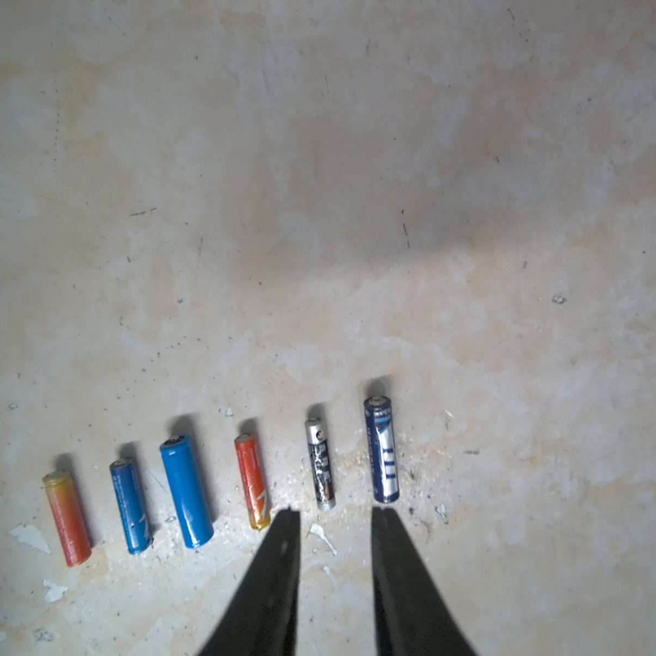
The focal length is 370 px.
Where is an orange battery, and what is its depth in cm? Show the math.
Position in the image: (59, 486)
Edges: (55, 471), (81, 562)
Apparent size = √((81 − 55)² + (562 − 471)²) = 95 px
Real size ≈ 4.3 cm
Distance from the camera = focal length × real size ÷ apparent size = 370 × 4.3 ÷ 95 = 16.7 cm
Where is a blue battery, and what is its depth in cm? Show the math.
Position in the image: (176, 449)
Edges: (173, 436), (201, 546)
Apparent size = √((201 − 173)² + (546 − 436)²) = 114 px
Real size ≈ 5.1 cm
Distance from the camera = focal length × real size ÷ apparent size = 370 × 5.1 ÷ 114 = 16.6 cm
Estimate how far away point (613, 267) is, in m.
0.190
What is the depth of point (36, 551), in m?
0.184
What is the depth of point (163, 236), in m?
0.173
